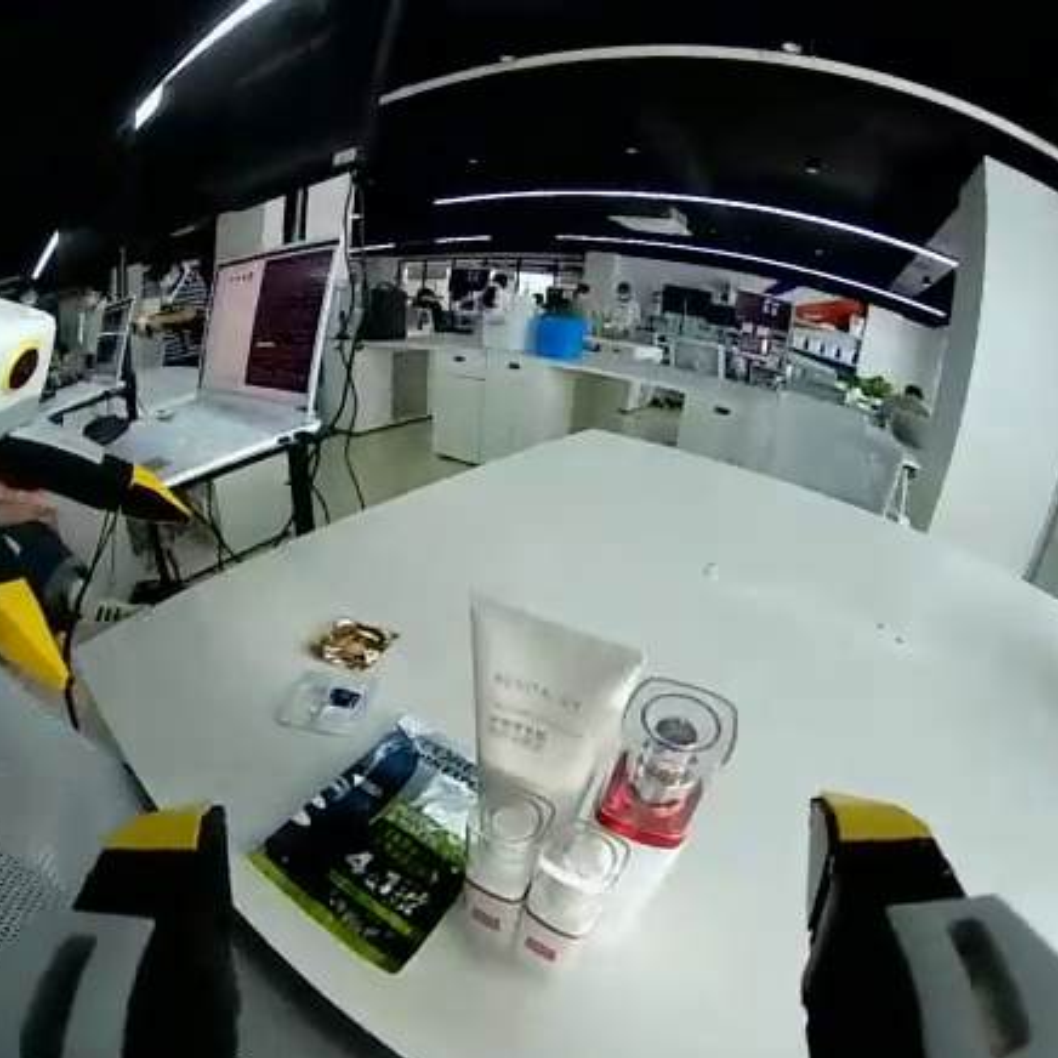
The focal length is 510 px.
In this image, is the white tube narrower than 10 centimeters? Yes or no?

yes

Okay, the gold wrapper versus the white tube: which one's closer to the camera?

the white tube

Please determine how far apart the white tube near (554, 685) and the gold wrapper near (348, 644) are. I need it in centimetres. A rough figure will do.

about 31 centimeters

